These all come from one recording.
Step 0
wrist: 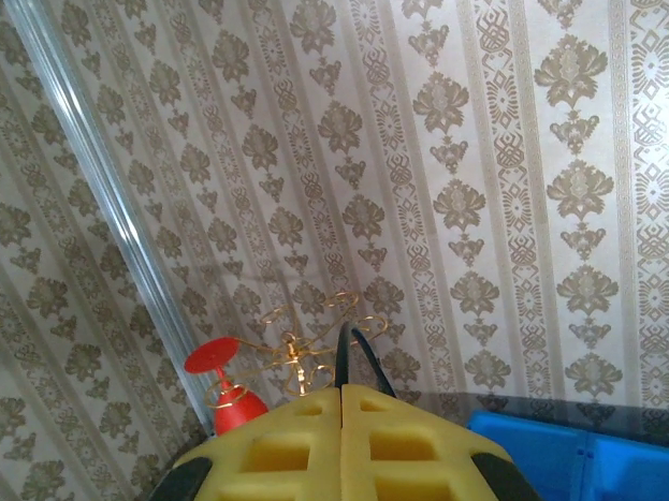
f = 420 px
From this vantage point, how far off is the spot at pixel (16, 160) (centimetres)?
68.8 cm
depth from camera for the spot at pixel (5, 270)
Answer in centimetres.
66.4 cm
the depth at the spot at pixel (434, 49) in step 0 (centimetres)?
49.5 cm
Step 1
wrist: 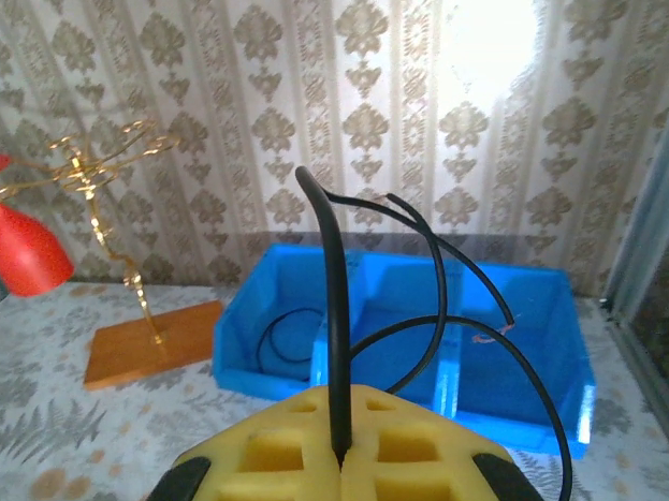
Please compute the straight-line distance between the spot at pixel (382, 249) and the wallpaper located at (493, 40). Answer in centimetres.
36.0 cm
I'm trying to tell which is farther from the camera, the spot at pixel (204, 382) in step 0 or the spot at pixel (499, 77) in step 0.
The spot at pixel (204, 382) in step 0
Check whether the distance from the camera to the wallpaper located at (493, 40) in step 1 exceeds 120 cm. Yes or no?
No
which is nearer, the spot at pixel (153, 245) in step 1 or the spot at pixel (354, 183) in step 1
The spot at pixel (354, 183) in step 1
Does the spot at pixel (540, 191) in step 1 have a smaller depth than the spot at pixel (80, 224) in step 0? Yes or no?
Yes
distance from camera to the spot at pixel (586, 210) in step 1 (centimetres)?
64.8 cm
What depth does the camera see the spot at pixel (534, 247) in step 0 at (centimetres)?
54.2 cm
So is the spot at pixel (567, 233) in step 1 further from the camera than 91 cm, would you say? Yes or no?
No
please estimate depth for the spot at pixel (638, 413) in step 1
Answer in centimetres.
53.3 cm
